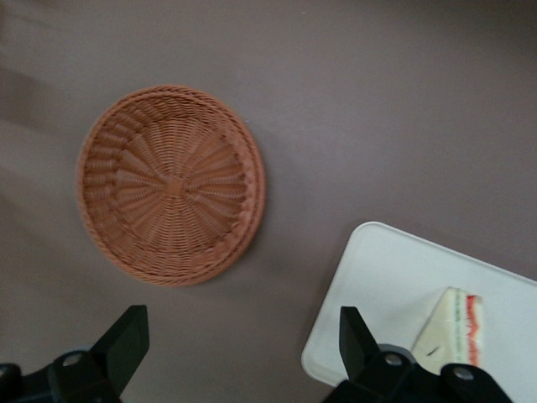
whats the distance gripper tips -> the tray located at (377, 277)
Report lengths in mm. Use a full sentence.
Right now, the tray located at (377, 277) is 377 millimetres from the gripper tips.
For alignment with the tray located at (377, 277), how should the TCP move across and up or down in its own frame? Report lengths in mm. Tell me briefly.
The gripper should go 177 millimetres right and 110 millimetres down.
